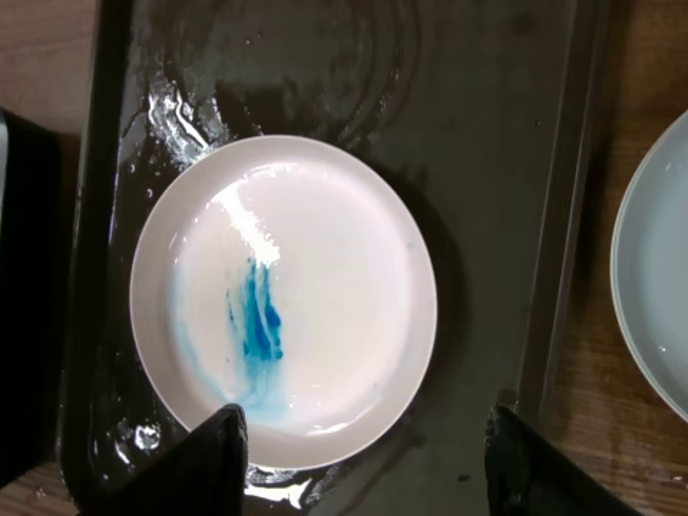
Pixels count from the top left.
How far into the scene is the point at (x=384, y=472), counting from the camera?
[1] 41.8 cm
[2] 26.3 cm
[2] 26.3 cm
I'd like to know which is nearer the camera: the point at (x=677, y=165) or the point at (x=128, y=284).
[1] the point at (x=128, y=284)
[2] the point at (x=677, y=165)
[2] the point at (x=677, y=165)
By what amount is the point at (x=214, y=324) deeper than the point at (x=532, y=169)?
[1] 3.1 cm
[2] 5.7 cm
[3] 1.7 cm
[2] 5.7 cm
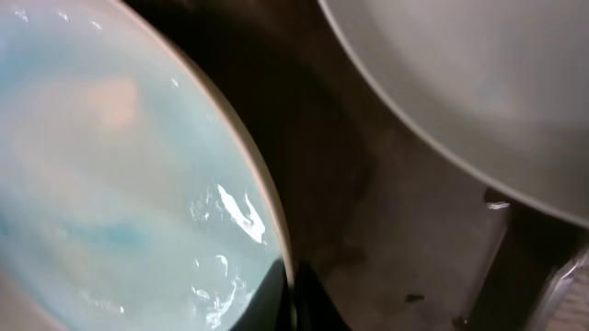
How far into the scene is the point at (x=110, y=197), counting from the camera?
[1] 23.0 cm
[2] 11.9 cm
[2] 11.9 cm
